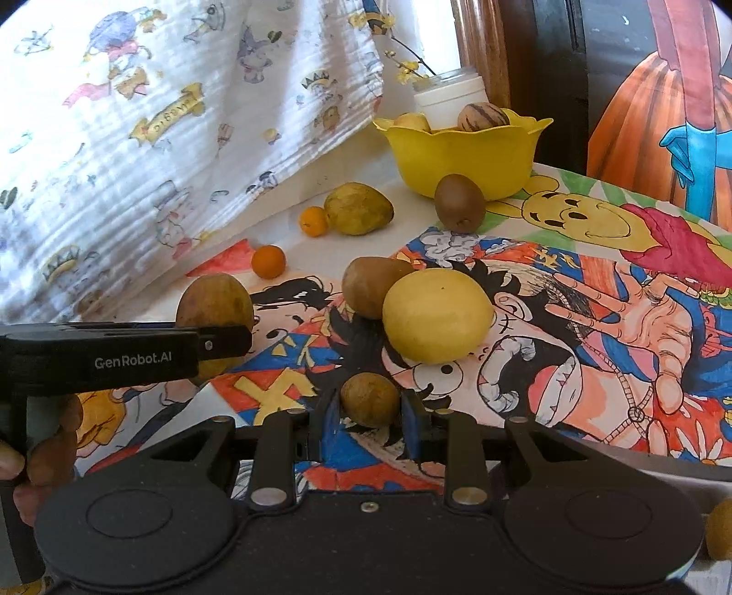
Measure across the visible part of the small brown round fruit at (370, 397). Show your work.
Physical size ≈ 2.4 cm
Edges: (370, 372), (370, 428)
Apparent size = 428 - 372 = 56 px
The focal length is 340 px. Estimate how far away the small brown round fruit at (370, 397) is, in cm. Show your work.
Distance = focal length · physical size / apparent size = 340 · 2.4 / 56 = 14.6 cm
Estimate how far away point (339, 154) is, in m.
0.389
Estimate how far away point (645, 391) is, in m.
0.148
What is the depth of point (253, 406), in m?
0.183
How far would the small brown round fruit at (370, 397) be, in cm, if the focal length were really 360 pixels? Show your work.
Distance = focal length · physical size / apparent size = 360 · 2.4 / 56 = 15.4 cm
